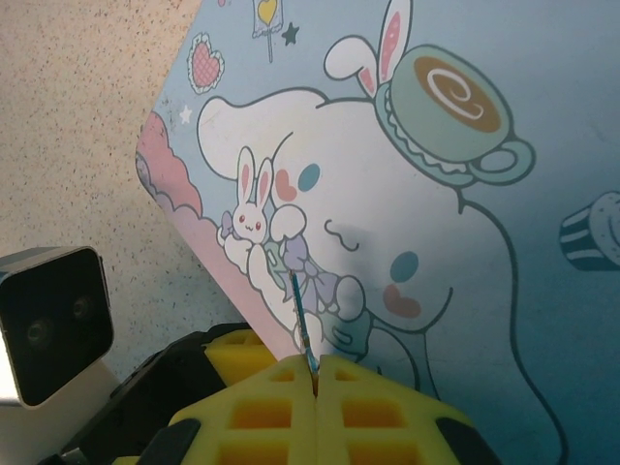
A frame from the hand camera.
Q: How far off is the point at 371,198 from whoever took this picture? Answer in a sentence.
A: The distance between the lens and the point at 371,198 is 0.090 meters.
Q: does the camera sit more than 0.066 meters from the point at 417,151
Answer yes or no.
A: Yes.
Q: Estimate depth: the point at 417,416. Answer in a sentence.
A: From the lens, the point at 417,416 is about 0.064 meters away.
